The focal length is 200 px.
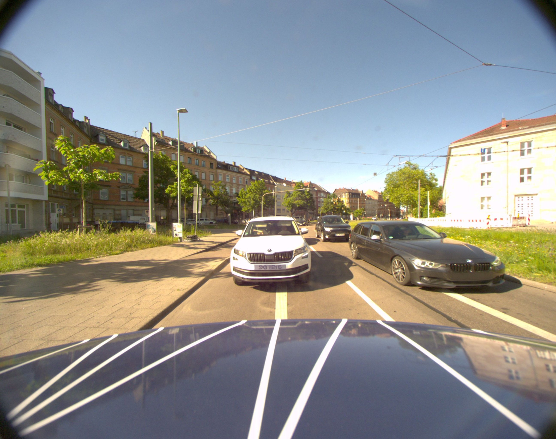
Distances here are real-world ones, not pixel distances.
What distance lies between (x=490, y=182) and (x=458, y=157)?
549 centimetres

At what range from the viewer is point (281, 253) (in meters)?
4.15

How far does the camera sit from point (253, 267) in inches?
154

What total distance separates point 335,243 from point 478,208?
1223 inches

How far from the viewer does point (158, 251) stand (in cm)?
966

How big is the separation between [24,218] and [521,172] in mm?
64334

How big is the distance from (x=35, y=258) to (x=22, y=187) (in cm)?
2278

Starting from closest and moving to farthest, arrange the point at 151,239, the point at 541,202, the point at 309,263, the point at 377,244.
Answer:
the point at 309,263, the point at 377,244, the point at 151,239, the point at 541,202

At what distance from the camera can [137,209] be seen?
41.1 metres

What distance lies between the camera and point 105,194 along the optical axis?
37.1 meters

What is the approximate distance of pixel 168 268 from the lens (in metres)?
6.54

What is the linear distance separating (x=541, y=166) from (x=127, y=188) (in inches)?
2606

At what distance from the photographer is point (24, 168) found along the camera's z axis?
21.0 meters

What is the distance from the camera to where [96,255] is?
7.76m

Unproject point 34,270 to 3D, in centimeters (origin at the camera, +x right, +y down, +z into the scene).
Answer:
(-724, 145, 577)

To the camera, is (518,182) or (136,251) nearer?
(136,251)

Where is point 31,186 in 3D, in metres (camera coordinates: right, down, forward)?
(-27.50, -3.94, 21.70)

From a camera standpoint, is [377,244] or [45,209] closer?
[377,244]

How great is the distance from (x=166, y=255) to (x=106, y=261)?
2.07 meters

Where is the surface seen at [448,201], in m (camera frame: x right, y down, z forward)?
(34.45, -4.02, 39.68)

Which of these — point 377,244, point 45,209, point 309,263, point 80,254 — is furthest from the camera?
point 45,209

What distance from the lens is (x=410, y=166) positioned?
190ft

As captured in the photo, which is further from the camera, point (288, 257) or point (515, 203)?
point (515, 203)
